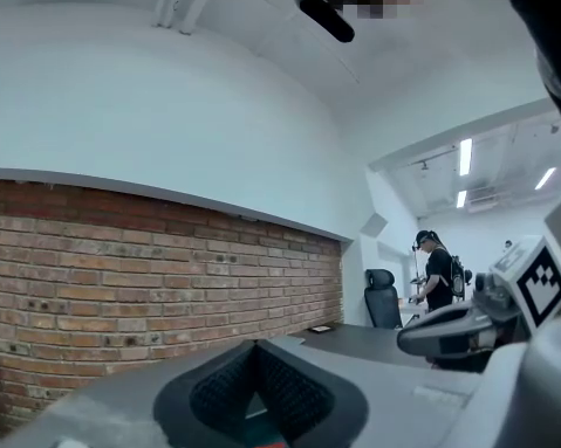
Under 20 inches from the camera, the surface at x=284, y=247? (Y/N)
N

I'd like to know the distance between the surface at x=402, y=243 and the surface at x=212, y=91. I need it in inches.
approximately 122.7 inches

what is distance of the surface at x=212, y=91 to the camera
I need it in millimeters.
approximately 825 millimeters

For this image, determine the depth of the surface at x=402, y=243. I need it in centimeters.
approximately 265.4 centimeters

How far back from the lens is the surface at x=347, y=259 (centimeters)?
approximately 145.4 centimeters

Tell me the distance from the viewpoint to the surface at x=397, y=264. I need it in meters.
approximately 2.589 meters

